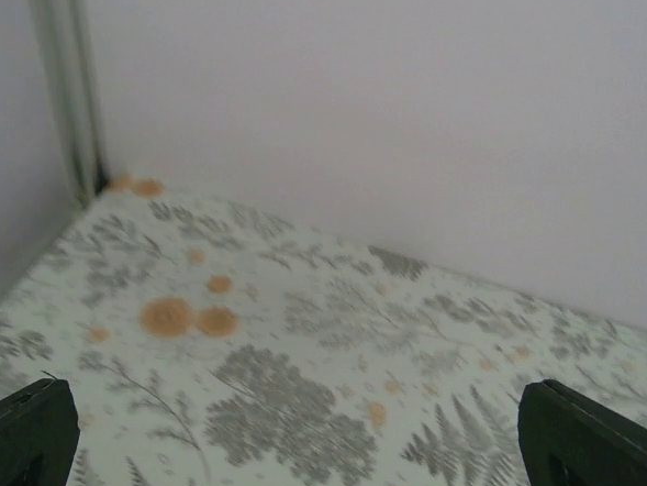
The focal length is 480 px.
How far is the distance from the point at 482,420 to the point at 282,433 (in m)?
0.153

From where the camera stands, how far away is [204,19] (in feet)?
1.173

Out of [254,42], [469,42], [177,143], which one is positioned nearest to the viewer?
[469,42]

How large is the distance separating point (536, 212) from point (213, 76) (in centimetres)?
29.5

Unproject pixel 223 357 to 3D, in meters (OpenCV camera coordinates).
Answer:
(-0.077, 0.087, 0.359)

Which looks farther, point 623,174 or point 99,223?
point 99,223

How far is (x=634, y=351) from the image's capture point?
1.473 ft

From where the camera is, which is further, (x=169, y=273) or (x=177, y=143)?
(x=177, y=143)

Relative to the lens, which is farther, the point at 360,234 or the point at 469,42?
the point at 360,234

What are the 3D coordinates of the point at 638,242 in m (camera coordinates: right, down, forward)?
(0.261, -0.001, 0.411)

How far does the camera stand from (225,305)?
0.392 meters

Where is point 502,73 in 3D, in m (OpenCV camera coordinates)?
(0.125, -0.119, 0.340)

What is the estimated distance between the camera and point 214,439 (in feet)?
1.036

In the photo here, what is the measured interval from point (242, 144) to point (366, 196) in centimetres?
12.3

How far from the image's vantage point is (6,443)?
7.0cm

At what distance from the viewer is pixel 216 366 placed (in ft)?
1.158

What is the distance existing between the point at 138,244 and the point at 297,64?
209 mm

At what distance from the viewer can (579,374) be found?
417 millimetres

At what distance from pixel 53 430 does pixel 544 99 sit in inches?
14.18

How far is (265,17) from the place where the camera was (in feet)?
1.139

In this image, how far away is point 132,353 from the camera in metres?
0.345

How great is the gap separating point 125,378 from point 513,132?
0.339 m

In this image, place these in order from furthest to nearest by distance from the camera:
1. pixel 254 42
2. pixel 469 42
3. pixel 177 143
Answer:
pixel 177 143 > pixel 254 42 > pixel 469 42
